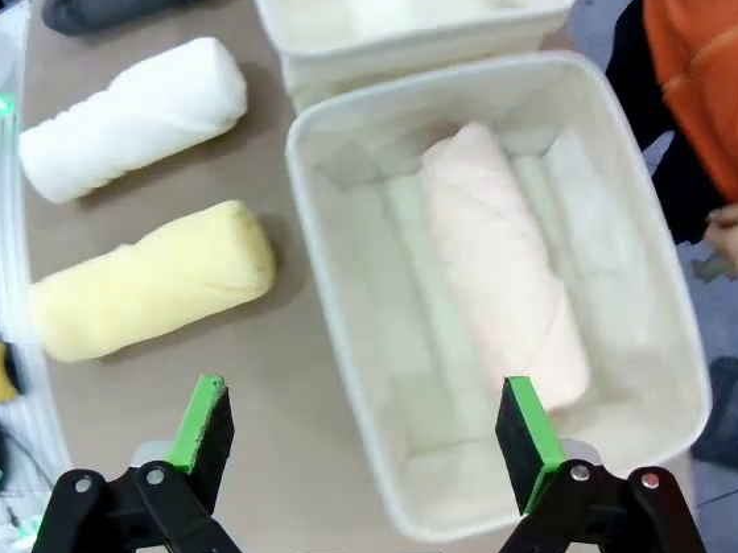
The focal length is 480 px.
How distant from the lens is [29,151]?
13.60 inches

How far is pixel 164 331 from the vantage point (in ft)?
1.20

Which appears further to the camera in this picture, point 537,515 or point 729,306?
point 729,306

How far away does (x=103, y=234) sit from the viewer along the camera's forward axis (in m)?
0.41

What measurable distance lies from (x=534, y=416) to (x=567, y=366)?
22.0cm

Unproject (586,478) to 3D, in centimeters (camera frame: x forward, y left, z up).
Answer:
(9.6, -5.0, -4.7)

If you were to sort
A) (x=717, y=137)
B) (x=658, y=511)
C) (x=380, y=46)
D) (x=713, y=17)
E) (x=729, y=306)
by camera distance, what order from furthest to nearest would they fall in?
(x=729, y=306), (x=717, y=137), (x=713, y=17), (x=380, y=46), (x=658, y=511)

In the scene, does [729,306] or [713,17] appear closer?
[713,17]

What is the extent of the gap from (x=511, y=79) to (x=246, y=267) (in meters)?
0.23

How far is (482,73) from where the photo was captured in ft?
0.95

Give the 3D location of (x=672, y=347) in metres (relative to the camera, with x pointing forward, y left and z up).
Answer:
(0.276, -0.204, -0.049)

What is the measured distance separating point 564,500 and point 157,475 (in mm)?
91

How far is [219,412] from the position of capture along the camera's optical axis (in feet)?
0.44

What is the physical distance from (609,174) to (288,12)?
33.0 cm

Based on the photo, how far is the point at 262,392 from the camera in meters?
0.39

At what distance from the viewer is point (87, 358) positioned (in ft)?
1.20

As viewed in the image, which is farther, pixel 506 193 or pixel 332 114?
pixel 506 193

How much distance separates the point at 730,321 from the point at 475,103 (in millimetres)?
1362

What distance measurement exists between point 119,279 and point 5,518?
527 millimetres

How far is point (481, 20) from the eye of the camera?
27.3cm

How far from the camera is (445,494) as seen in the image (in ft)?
0.99

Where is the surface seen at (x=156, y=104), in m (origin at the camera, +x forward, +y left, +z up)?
(0.344, 0.171, 0.137)

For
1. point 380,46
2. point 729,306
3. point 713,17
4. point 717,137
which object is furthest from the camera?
point 729,306
